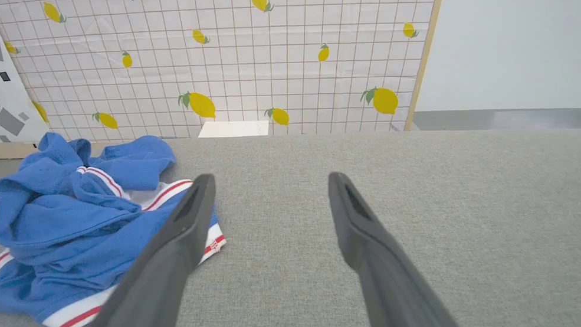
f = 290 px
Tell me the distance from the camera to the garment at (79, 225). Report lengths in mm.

191 mm

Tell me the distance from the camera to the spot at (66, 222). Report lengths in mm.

190 mm

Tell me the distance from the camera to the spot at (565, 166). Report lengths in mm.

367 mm

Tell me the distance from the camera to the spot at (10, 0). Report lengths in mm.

668 mm

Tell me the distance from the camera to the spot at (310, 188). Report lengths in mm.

319 mm

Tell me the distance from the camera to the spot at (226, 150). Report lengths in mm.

394 mm

